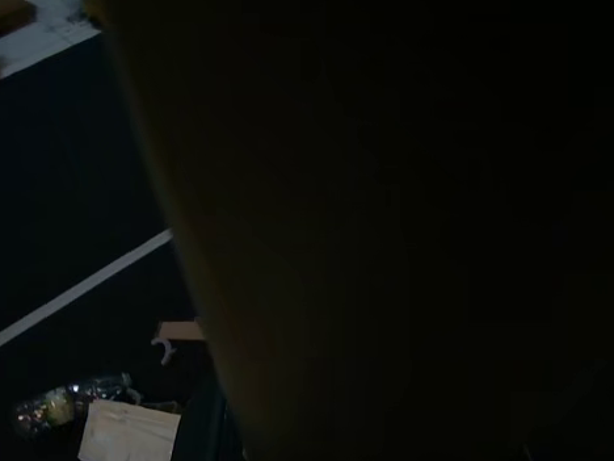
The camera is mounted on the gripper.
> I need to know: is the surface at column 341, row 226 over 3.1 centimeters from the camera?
Yep
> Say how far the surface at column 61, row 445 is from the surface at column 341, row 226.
roughly 79.3 centimeters
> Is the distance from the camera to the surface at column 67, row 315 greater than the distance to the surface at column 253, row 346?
Yep
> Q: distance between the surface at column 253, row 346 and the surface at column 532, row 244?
About 2.8 centimeters apart.
